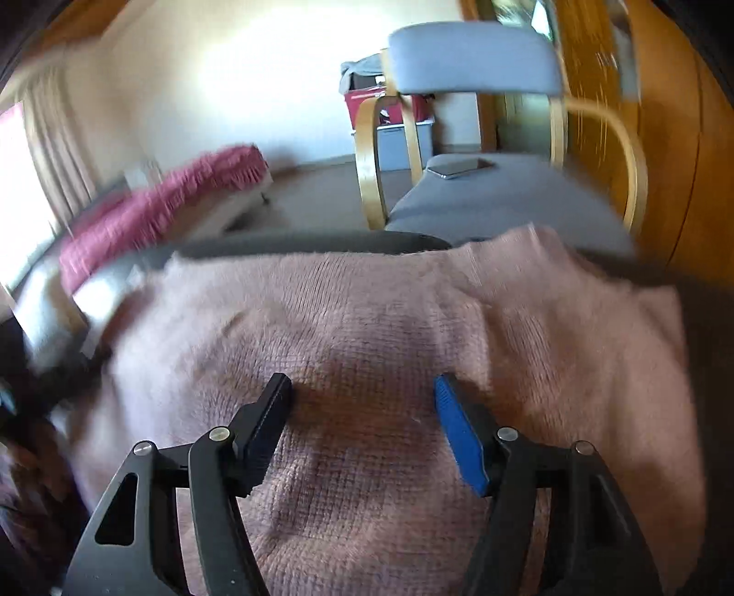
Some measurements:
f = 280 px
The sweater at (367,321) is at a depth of 132 millimetres.
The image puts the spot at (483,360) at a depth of 110 millimetres.
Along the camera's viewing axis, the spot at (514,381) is 102 millimetres out.
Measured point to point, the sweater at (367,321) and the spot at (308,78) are 2467 millimetres apart.
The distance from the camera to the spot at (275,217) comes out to 1715 millimetres.
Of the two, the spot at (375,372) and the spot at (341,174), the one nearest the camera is the spot at (375,372).
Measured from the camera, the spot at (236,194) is 1557 millimetres away.
